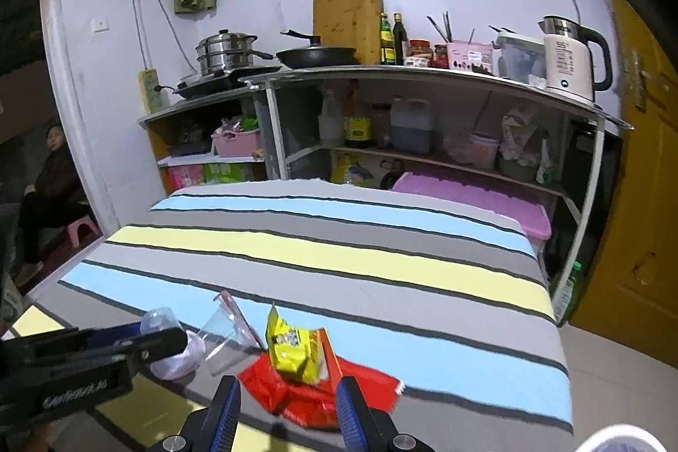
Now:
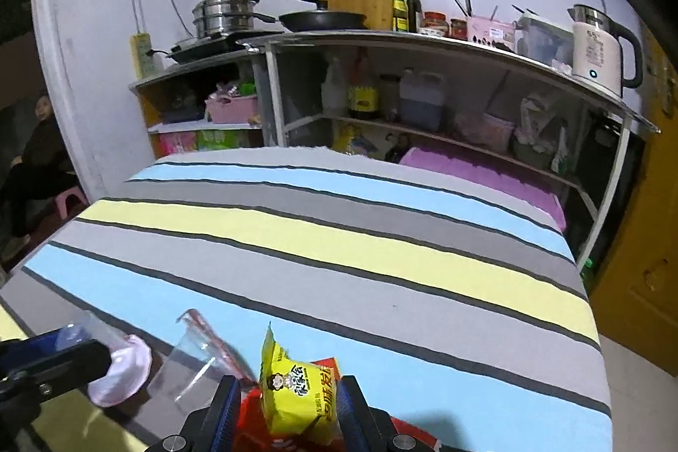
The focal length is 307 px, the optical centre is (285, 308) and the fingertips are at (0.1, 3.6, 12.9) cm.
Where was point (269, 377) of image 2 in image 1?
[273, 337]
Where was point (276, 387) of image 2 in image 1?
[278, 342]
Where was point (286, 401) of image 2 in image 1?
[285, 350]
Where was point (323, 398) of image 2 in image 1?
[310, 346]
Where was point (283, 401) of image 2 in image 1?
[283, 350]
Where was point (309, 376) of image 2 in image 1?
[301, 335]
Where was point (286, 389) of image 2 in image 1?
[285, 343]
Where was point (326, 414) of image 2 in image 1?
[312, 358]
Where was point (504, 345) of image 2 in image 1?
[458, 318]
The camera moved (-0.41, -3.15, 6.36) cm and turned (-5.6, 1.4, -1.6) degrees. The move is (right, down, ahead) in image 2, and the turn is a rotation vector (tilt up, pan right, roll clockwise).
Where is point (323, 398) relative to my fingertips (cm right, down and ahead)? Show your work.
Same point in image 1: (310, 346)
Lens distortion: small
Without the rotation = (310, 346) rotated by (5.6, -1.4, 1.6) degrees = (302, 316)
Disparity in y = 316 - 398 = -82 px
Pixels from centre = 316 - 308 = 8 px
Depth = (focal length * move down - pixels from centre * move ahead) / disparity = (307 * (-3.15) - 8 * 6.36) / (-82) = (-967.05 - 50.88) / (-82) = -1017.93 / (-82) = 12.4 cm
Right of the camera ~ 1.6 cm
Down from the camera ~ 3.8 cm
Offset = (right, down, depth) - fingertips = (1.6, 3.8, 12.4) - (0.1, 3.6, 12.9) = (1.5, 0.2, -0.5) cm
Between the fingers? yes
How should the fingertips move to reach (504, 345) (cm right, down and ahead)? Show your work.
Same point in image 1: (458, 318)
Lens distortion: too large to triangulate
Depth ~ 15.0 cm
Right of the camera ~ 13.3 cm
Down from the camera ~ 2.3 cm
Offset = (right, down, depth) - fingertips = (13.3, 2.3, 15.0) - (0.1, 3.6, 12.9) = (13.2, -1.3, 2.1) cm
Between the fingers? no
